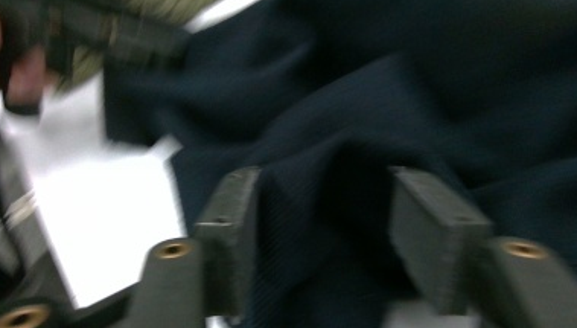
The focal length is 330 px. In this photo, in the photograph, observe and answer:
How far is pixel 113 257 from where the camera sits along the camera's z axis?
0.207 m

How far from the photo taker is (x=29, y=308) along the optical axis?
0.055 meters

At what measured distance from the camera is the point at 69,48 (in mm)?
213

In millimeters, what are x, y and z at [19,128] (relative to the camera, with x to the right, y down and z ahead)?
(-259, -34, 324)

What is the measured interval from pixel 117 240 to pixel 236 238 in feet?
0.584

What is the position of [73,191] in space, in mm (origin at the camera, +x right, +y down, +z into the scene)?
(-162, 21, 253)

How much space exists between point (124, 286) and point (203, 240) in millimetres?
155

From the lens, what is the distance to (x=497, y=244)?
2.49 inches

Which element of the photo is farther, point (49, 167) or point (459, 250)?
point (49, 167)

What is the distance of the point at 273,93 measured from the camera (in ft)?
0.619

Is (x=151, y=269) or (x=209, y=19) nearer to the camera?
(x=151, y=269)

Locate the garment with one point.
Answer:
[431, 86]

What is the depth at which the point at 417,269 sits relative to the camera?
8.0cm

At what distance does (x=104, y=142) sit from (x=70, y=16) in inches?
4.17

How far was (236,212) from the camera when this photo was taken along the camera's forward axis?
0.078 m

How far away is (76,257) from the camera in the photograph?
0.702ft

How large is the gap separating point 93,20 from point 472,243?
24.3cm

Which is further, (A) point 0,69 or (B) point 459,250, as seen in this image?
(A) point 0,69
